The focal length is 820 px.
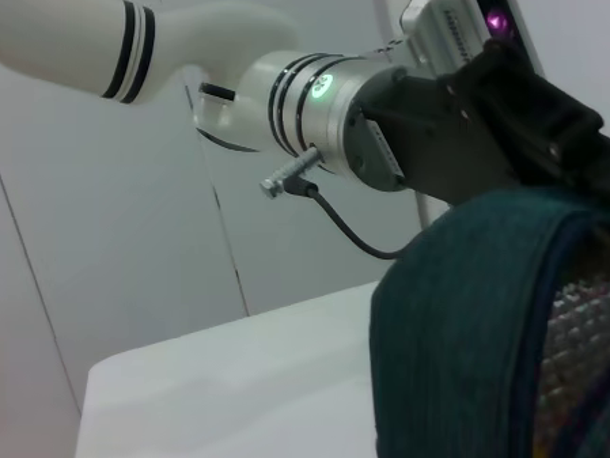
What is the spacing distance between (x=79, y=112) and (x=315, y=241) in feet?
1.59

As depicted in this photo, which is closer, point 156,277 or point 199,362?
point 199,362

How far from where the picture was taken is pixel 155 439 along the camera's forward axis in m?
0.62

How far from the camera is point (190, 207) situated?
149.6 centimetres

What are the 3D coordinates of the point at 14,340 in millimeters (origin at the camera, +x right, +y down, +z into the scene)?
(-552, 212, 1550)

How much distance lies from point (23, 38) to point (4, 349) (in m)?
1.21

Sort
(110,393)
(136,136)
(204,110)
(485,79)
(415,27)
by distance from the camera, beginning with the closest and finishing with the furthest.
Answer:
(485,79) → (415,27) → (204,110) → (110,393) → (136,136)

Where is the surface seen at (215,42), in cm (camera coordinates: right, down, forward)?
(-5.6, -11.6, 51.4)

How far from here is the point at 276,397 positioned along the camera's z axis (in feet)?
2.13

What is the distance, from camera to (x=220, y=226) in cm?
151.1

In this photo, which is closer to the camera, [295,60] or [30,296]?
[295,60]

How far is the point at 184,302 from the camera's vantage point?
5.082 ft

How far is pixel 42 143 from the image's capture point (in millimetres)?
1446

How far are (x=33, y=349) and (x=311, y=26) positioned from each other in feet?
2.62

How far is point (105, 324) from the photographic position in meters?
1.55

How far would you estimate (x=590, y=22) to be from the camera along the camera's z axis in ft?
2.69

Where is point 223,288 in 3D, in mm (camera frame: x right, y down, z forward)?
(-154, 113, 1545)

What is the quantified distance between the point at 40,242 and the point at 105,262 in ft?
0.40

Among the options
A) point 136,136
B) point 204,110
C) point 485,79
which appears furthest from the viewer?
point 136,136

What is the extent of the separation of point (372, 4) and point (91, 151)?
1.820 ft

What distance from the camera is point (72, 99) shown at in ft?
4.69

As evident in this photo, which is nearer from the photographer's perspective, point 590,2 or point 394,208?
point 590,2

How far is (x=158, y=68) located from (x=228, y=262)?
3.402ft
